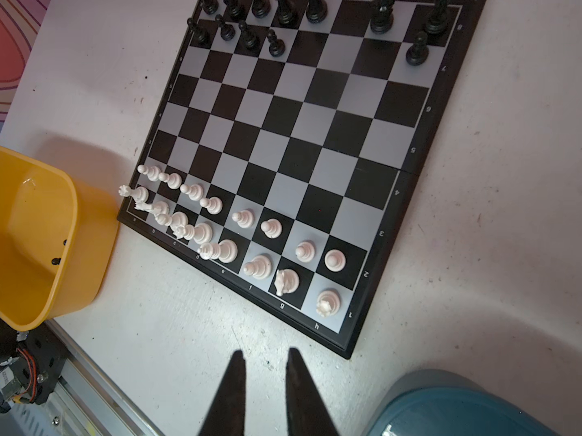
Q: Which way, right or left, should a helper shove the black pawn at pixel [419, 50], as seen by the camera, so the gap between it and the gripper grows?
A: Right.
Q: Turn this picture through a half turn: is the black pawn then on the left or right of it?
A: Left.
